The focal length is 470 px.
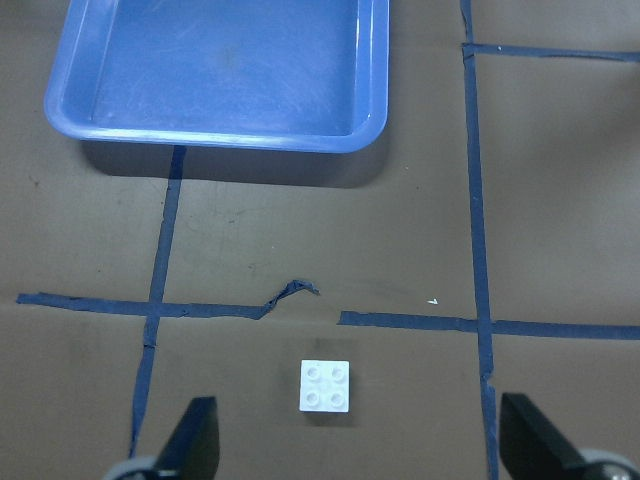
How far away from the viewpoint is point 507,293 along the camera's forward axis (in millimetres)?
343

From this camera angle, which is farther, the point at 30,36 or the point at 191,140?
the point at 30,36

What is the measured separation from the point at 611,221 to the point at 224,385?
1.039 feet

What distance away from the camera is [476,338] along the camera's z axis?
333 mm

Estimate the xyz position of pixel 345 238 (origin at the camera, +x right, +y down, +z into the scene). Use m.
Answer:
(0.018, -0.001, 0.355)

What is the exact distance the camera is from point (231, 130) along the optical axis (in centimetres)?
38.1

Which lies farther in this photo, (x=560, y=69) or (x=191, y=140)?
(x=560, y=69)

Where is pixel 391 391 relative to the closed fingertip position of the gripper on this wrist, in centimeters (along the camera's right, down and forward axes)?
(3.6, 4.7, 16.1)

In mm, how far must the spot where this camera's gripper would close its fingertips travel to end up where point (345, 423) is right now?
168

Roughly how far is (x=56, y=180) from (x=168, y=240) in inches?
4.17

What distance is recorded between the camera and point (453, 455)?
309mm

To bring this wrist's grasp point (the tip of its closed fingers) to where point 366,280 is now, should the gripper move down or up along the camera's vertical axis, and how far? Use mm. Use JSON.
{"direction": "up", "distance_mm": 28}

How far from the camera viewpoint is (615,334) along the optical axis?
33.4 cm

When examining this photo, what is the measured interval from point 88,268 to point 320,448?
0.696 feet

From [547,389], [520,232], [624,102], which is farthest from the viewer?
[624,102]

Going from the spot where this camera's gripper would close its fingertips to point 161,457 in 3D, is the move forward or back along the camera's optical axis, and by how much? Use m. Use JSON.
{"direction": "back", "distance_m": 0.047}

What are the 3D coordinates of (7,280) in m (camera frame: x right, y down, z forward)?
(-0.233, 0.030, 0.342)

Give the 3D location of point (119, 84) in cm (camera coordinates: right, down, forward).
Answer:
(-17.1, -13.2, 39.3)

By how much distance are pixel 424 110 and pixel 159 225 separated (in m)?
0.234

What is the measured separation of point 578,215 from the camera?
0.362 metres

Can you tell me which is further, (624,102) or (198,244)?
(624,102)

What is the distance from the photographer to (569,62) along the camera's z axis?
0.405 metres

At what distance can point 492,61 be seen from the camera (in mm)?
404

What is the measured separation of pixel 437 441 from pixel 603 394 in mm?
122

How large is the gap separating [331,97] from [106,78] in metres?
0.192

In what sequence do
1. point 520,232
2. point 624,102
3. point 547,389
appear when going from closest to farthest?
1. point 547,389
2. point 520,232
3. point 624,102

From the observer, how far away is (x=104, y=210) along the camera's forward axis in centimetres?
36.0
